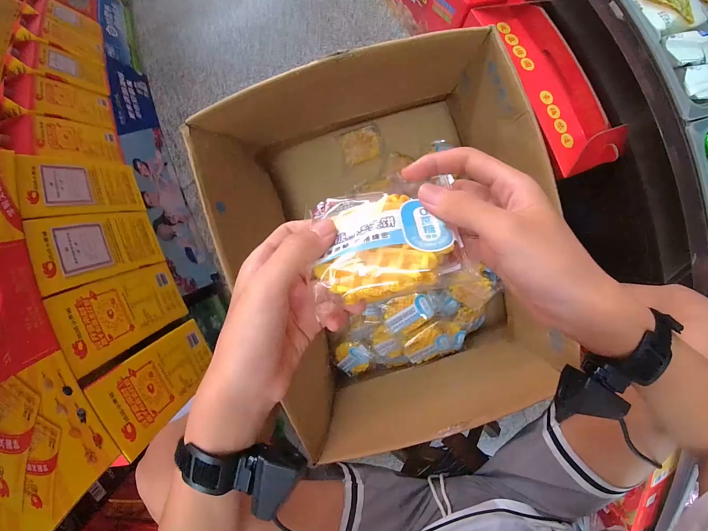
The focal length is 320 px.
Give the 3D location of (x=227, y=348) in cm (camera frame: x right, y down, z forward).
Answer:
(-7.6, 4.8, 17.8)

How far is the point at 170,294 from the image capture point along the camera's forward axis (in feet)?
1.704

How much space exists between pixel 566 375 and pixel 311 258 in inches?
7.76

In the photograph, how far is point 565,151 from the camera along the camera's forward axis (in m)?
0.366

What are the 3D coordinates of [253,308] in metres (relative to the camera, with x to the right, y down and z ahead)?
(-0.056, 0.024, 0.174)

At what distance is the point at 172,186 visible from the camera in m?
0.673

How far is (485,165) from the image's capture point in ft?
0.628

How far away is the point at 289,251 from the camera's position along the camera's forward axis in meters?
0.180

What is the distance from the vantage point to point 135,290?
0.425 m

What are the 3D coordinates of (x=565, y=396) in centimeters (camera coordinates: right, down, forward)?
(14.9, 9.1, 17.7)

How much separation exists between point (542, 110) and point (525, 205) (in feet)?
1.028

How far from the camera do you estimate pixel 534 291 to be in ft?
0.521

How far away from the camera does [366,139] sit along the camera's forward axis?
62.9 cm

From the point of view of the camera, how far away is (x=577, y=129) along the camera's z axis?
1.159 ft
